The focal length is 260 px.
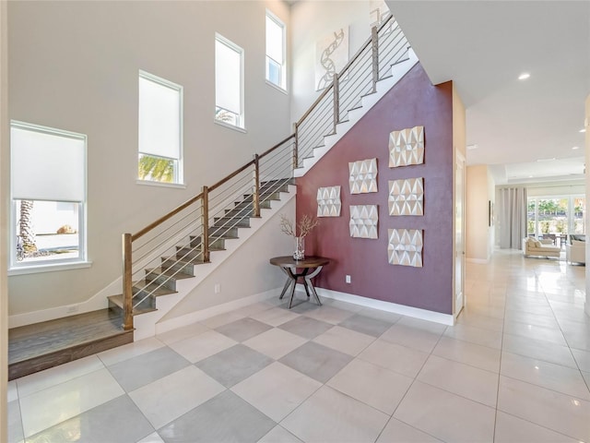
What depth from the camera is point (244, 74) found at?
5.86 metres

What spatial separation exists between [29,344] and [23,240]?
135 cm

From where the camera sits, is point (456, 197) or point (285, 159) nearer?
point (456, 197)

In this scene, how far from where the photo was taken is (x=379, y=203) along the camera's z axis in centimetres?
405

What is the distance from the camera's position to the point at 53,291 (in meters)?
3.34

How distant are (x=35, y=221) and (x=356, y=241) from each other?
4.45 meters

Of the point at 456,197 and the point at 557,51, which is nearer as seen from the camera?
the point at 557,51

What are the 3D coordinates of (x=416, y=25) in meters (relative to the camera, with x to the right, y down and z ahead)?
(1.09, -1.76, 2.34)

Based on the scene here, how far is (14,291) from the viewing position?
10.1 ft

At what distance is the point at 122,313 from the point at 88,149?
2289mm

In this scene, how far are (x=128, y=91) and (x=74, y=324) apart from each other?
3.35 metres

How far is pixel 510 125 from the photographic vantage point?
16.1 ft

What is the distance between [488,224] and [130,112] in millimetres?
10623

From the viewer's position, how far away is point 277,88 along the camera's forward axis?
265 inches

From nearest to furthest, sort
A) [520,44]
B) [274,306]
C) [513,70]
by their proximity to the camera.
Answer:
[520,44] < [513,70] < [274,306]

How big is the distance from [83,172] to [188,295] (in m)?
2.25

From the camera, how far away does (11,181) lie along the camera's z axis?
3.08 metres

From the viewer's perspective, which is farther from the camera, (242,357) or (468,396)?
(242,357)

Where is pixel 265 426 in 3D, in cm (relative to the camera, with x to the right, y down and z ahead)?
(-20, 139, 176)

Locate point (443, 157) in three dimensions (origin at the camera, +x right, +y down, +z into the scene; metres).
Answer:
(1.96, -0.84, 3.42)

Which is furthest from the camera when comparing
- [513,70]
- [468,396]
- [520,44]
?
[513,70]

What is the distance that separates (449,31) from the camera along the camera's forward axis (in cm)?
240

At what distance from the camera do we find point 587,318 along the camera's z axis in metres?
3.66
